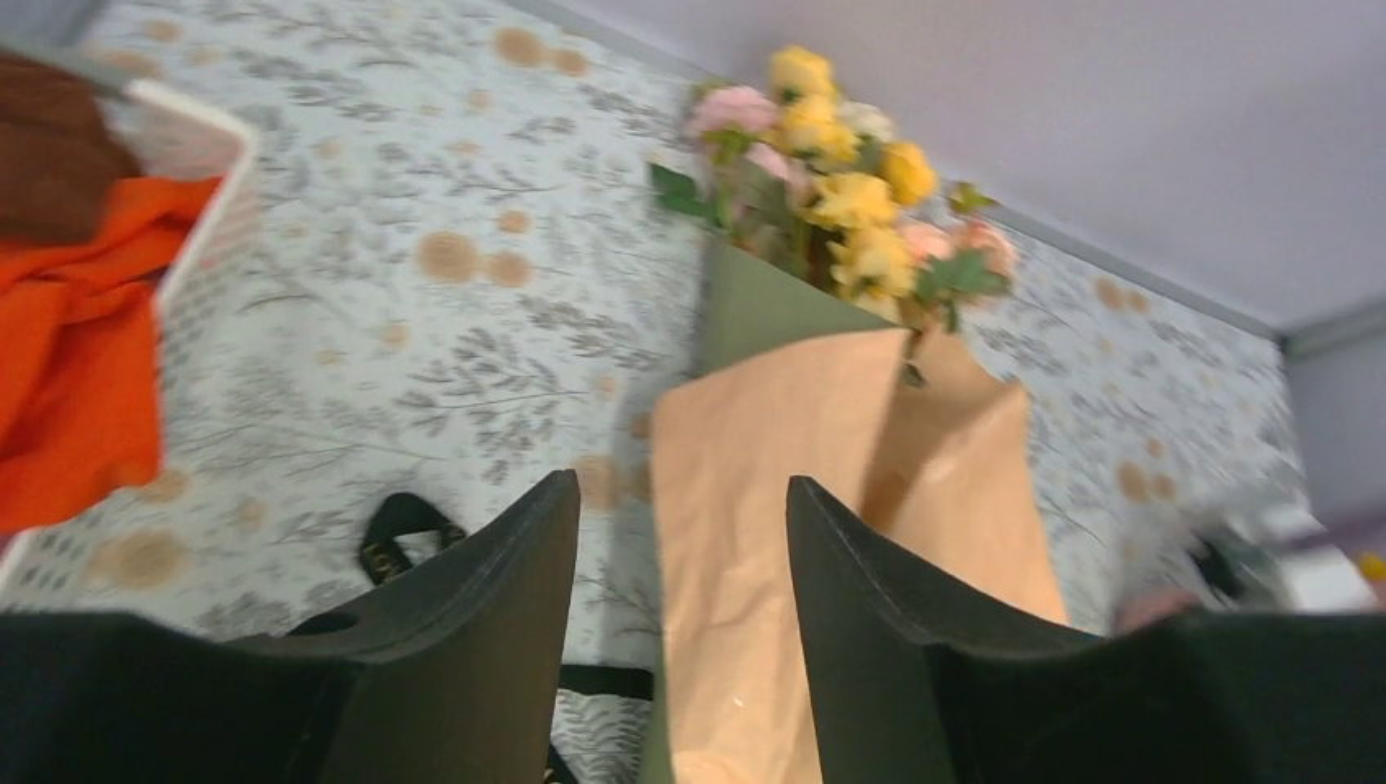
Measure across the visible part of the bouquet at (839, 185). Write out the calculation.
Physical span ≈ 30.2 cm
Edges: (695, 105), (1010, 280)
Span in pixels = sqrt((1010 - 695)^2 + (280 - 105)^2) = 360 px
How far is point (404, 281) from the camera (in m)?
0.455
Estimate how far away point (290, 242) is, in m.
0.437
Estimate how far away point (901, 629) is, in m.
0.070
